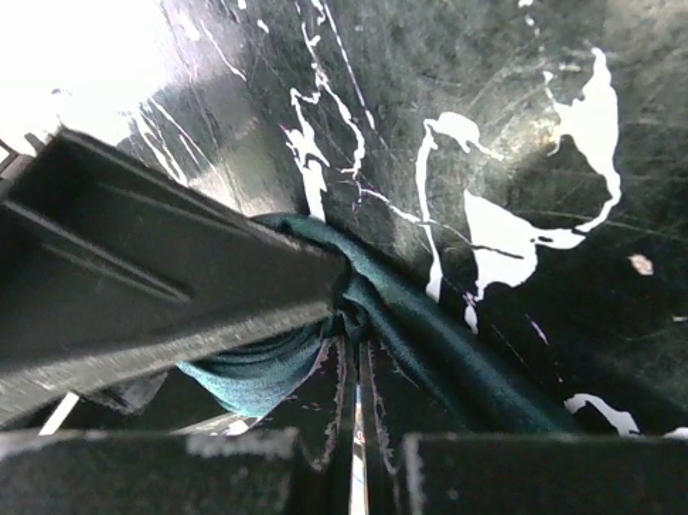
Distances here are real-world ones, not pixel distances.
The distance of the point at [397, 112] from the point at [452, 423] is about 1.9 inches.
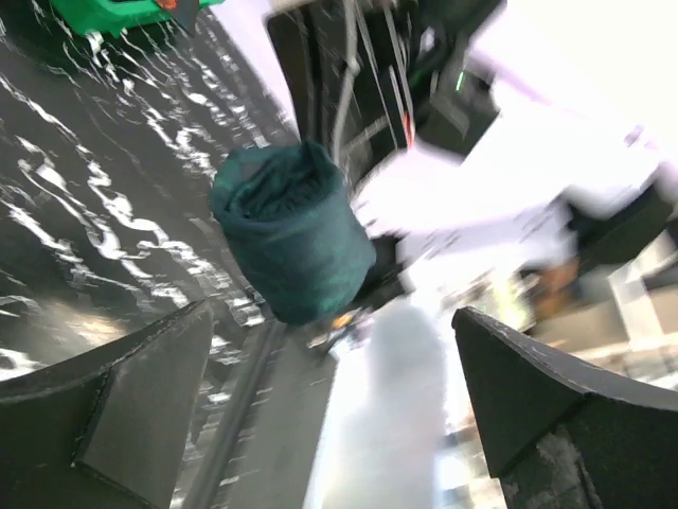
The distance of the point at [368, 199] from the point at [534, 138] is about 20.0 inches.
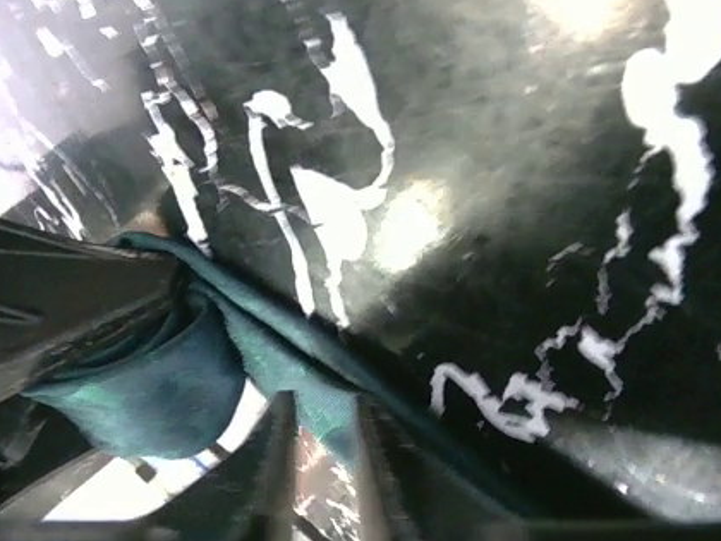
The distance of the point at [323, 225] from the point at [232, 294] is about 2.1 inches.
